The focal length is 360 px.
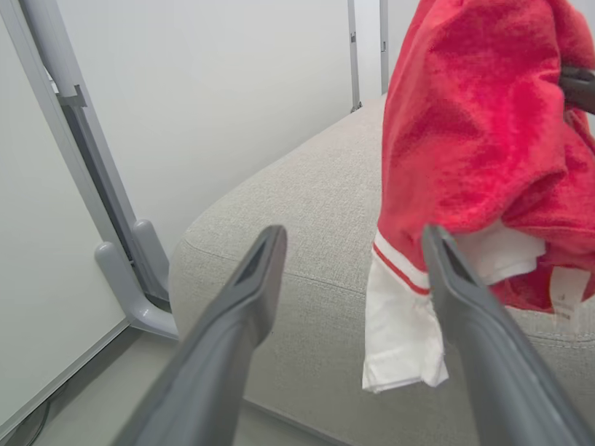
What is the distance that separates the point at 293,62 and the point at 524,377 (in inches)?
44.18

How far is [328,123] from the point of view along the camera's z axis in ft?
4.268

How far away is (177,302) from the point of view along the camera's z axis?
50.3cm

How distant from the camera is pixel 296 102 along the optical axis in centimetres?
111.5

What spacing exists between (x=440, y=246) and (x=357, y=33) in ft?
4.675

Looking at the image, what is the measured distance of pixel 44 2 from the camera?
0.551 metres

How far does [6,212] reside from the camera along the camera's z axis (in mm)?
570

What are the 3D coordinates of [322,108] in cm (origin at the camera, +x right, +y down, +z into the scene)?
(9.2, -40.3, 124.6)

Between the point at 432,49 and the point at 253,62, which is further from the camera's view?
the point at 253,62

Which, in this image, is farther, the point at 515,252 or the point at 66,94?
the point at 66,94

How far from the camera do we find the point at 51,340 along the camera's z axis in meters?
0.654

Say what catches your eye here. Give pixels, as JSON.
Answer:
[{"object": "white trimmed hem", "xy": [404, 324]}]

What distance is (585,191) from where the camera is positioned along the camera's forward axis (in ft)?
0.386

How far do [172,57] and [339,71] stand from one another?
72.3 cm

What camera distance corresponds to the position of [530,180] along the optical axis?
11.5 centimetres

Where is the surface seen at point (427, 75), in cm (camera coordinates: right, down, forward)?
(5.1, -5.9, 13.2)

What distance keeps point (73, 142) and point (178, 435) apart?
0.683 metres

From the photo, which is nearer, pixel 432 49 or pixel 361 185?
pixel 432 49
